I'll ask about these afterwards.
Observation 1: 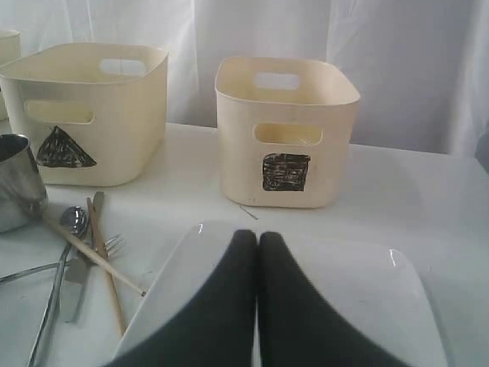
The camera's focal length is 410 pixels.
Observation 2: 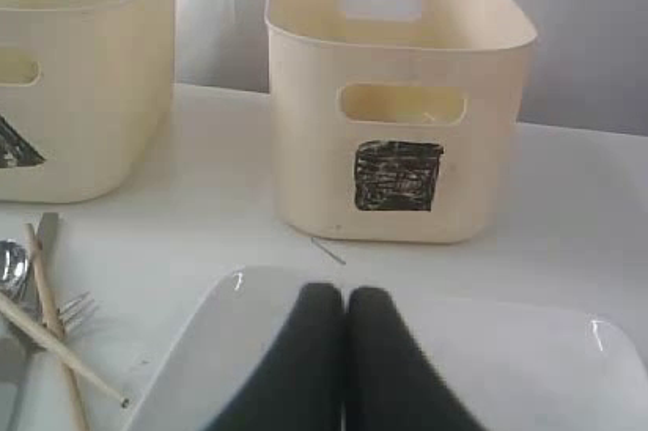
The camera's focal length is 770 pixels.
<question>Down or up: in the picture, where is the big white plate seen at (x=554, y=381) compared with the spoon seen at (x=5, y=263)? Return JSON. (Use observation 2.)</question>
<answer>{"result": "down"}</answer>
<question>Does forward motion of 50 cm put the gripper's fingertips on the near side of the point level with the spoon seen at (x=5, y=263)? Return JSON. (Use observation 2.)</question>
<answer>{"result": false}</answer>
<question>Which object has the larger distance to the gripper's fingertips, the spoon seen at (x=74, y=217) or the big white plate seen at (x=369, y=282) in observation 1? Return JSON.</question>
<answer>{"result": "spoon"}</answer>
